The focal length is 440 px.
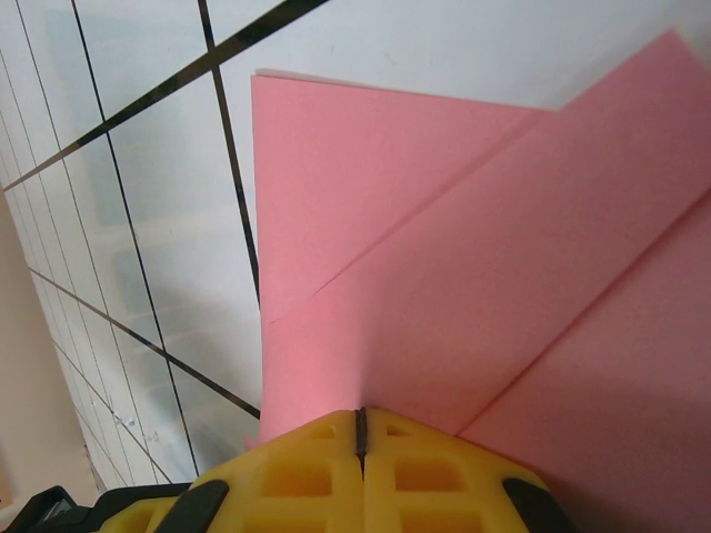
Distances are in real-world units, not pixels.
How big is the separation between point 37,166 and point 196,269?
263 mm

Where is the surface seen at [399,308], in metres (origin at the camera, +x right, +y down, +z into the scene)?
(0.008, 0.007, 0.078)

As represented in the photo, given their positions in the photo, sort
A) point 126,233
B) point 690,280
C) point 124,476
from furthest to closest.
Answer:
point 124,476 → point 126,233 → point 690,280

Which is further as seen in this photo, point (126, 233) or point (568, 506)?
point (126, 233)

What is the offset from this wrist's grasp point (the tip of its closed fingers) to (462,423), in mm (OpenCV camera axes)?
(16, -8, -18)

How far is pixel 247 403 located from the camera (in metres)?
0.14

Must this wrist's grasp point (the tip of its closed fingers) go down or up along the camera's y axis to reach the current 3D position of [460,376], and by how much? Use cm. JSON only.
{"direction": "up", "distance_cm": 1.7}

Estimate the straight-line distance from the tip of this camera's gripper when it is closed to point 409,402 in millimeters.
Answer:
16

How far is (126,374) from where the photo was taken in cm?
27.9

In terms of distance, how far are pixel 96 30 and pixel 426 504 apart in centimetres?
18.1

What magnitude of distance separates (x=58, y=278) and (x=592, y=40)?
1.491 feet

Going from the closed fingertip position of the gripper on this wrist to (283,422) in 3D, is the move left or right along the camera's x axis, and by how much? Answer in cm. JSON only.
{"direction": "left", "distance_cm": 2.3}

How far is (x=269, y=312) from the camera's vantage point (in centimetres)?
11.4

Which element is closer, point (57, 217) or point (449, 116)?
point (449, 116)

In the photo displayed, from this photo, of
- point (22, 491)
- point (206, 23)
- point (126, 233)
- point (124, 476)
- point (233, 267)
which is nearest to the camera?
point (206, 23)

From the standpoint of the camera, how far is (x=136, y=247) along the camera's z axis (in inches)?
7.37

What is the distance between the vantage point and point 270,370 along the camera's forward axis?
123 millimetres

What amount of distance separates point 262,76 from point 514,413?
0.08m

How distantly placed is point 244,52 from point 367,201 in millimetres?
45

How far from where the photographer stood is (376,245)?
0.08 m

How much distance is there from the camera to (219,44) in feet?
0.32

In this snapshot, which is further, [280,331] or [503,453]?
[280,331]

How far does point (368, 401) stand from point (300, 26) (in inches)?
2.90

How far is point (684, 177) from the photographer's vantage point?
0.04 m

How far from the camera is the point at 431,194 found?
0.218ft

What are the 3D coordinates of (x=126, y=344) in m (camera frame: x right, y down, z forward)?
(-0.134, 0.043, 0.254)

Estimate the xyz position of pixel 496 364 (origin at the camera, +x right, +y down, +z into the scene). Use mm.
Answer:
(21, 14, 66)
